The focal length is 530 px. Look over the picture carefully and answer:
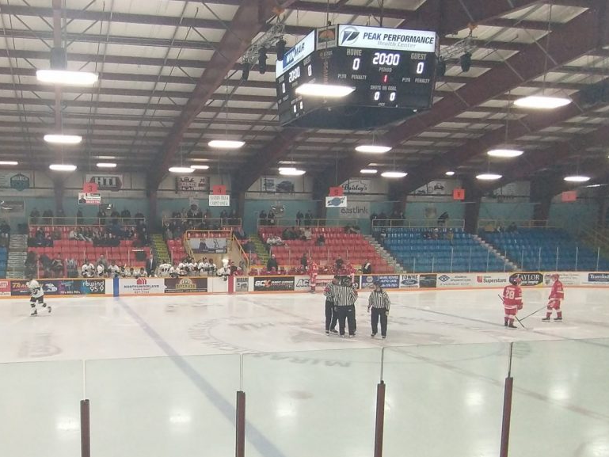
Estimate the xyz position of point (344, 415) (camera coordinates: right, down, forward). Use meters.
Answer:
(0.39, 1.81, 5.12)

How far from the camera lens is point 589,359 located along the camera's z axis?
5.72 metres

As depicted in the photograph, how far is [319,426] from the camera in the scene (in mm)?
5112

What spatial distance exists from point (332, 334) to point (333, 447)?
7841 mm

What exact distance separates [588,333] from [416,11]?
9.26 meters

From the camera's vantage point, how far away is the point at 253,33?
12110mm

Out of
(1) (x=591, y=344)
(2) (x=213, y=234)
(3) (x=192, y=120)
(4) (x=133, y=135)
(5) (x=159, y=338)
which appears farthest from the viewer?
(2) (x=213, y=234)

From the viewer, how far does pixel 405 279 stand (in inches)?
974

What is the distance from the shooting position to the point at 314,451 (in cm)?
506

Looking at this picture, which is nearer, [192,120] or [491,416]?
[491,416]

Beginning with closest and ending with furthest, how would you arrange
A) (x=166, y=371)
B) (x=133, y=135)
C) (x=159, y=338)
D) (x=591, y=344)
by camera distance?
1. (x=166, y=371)
2. (x=591, y=344)
3. (x=159, y=338)
4. (x=133, y=135)

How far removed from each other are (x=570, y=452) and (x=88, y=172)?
28.9 metres

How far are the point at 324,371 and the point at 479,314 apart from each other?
12919mm

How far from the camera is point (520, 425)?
214 inches

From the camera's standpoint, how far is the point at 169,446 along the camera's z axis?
4723 mm

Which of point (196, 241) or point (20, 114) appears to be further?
point (196, 241)

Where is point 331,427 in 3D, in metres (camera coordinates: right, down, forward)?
(0.26, 1.91, 5.08)

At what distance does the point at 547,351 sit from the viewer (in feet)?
18.6

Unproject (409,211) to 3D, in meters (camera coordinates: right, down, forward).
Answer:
(7.02, -1.16, 35.19)

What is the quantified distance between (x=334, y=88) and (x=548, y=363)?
5775mm

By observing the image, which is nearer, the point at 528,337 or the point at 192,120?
the point at 528,337

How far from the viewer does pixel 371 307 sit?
41.2 feet

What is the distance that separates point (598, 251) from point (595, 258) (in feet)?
1.41
